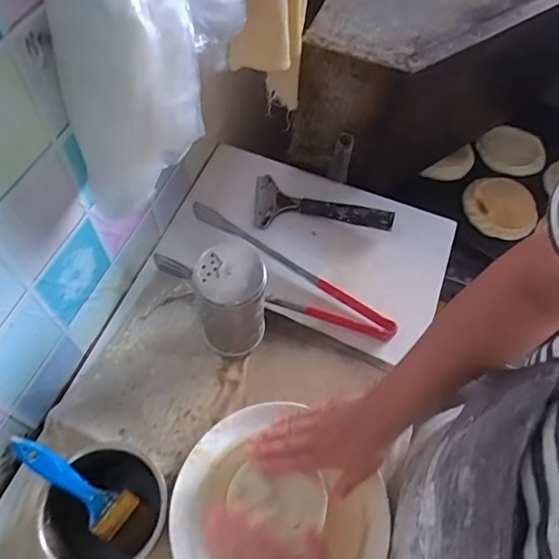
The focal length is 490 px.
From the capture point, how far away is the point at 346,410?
1.691 feet

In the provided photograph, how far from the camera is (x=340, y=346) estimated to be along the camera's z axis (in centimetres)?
64.6

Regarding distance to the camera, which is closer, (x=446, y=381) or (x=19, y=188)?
(x=19, y=188)

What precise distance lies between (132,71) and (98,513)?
1.347 ft

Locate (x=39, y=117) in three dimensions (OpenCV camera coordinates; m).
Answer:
(-0.198, -0.133, 0.401)

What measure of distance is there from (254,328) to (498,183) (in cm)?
62.6

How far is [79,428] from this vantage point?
21.23 inches

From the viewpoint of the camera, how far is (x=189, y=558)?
491 millimetres

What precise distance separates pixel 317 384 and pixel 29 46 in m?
0.463

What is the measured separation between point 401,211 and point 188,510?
1.706 ft

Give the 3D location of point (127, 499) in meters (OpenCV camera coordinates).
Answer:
(-0.156, 0.227, 0.502)

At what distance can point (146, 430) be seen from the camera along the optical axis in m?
0.580

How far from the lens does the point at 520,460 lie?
233mm

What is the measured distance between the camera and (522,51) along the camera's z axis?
0.750 meters

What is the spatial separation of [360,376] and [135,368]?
0.286 metres

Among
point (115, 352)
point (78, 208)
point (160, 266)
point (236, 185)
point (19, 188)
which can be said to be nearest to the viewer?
point (19, 188)

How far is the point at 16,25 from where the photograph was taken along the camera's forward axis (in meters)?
0.345

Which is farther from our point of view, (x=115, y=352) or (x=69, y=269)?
(x=115, y=352)

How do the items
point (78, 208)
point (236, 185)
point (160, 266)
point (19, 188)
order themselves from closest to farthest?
1. point (19, 188)
2. point (78, 208)
3. point (160, 266)
4. point (236, 185)

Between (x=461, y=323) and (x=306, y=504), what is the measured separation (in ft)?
0.847

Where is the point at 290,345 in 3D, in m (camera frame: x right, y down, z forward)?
(0.015, 0.087, 0.648)

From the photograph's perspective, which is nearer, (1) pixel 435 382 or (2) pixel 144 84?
(2) pixel 144 84

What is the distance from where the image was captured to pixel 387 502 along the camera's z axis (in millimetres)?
552
